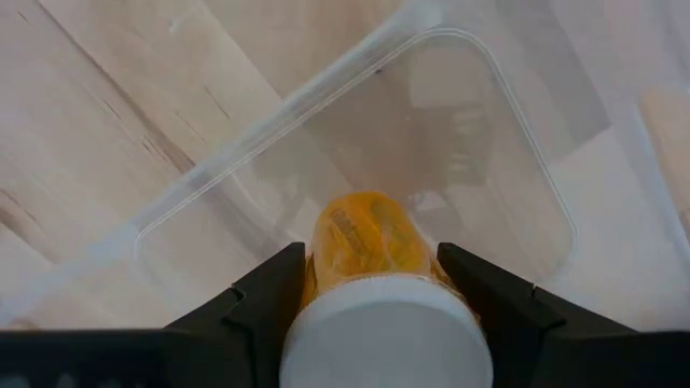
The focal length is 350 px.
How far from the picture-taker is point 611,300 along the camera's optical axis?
0.16m

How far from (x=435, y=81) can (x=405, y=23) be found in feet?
0.07

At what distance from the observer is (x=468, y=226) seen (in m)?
0.15

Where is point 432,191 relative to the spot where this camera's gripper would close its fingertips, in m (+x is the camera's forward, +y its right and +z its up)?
(0.032, 0.026, 0.021)

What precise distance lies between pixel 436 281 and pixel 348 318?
1.9 cm

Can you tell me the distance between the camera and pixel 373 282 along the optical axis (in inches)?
2.70

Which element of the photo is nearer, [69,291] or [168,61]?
[168,61]

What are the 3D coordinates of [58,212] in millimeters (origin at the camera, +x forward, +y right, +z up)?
(154, -126, -7)

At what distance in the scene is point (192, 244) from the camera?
15.6 cm

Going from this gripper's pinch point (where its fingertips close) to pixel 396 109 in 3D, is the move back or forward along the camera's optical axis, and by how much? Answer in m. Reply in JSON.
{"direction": "forward", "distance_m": 0.021}

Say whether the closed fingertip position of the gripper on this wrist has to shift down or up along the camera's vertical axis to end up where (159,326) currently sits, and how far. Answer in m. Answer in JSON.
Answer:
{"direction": "down", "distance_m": 0.047}

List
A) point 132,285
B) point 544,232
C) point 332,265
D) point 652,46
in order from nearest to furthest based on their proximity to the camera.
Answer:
point 332,265
point 652,46
point 544,232
point 132,285

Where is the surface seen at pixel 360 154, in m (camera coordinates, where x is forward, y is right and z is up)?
(0.137, 0.007, 0.016)

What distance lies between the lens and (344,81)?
0.13 metres

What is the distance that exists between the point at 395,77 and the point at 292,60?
1.47 inches

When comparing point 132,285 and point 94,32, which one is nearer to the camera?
point 94,32

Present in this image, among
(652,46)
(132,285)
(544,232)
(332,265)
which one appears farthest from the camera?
(132,285)

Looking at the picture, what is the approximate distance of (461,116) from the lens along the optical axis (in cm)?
13.0

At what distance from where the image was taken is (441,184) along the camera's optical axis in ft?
0.46

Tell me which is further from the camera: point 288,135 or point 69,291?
point 69,291

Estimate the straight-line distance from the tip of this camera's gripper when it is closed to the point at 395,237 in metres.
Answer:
0.02

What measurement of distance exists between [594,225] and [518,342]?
0.11 m

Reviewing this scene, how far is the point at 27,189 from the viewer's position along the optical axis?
0.15 meters

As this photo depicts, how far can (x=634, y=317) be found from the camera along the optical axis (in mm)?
161

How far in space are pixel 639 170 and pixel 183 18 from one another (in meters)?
0.18

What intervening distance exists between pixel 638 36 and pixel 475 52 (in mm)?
54

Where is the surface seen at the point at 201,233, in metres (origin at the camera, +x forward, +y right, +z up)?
(0.154, -0.063, -0.016)
